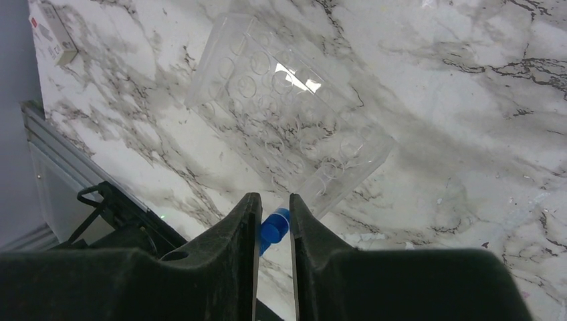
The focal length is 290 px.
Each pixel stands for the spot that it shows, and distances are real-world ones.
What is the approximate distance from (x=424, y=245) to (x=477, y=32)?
13.7 centimetres

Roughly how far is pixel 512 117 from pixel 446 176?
0.154 ft

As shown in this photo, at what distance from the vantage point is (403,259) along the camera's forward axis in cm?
3.3

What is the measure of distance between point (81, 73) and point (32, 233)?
44.4 cm

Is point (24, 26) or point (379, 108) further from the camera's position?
point (24, 26)

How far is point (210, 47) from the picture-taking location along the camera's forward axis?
0.23 meters

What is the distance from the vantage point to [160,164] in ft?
1.06

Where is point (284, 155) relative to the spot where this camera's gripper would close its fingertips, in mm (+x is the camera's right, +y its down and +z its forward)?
(5, -24, 85)

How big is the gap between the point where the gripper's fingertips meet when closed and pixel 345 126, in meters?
0.08

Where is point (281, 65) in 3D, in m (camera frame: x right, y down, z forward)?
(-0.002, -0.069, 0.207)

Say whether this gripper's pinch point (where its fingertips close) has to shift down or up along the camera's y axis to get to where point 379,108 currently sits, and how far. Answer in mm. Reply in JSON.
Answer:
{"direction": "up", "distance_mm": 53}

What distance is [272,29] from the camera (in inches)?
7.90

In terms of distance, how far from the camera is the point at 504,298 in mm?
31

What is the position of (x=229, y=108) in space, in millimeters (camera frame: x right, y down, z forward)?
(-47, -45, 245)

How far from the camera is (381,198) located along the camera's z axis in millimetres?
207

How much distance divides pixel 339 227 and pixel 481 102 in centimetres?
13.1

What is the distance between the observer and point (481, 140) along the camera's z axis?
163 mm

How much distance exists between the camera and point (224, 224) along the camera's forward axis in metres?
0.10

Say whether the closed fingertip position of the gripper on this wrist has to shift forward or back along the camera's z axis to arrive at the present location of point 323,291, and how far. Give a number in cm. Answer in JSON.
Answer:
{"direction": "back", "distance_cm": 10.4}

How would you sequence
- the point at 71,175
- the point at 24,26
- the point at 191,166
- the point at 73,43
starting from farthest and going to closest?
the point at 71,175 > the point at 24,26 > the point at 73,43 > the point at 191,166

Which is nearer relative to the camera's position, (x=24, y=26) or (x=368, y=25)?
(x=368, y=25)

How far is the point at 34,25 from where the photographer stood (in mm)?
320

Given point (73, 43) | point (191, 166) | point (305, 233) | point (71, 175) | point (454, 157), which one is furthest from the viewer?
point (71, 175)

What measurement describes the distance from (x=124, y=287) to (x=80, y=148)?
1.514 feet

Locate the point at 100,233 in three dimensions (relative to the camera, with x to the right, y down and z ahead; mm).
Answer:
(-281, 109, 438)

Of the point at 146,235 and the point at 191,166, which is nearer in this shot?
the point at 191,166

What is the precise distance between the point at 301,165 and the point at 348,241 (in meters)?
0.07
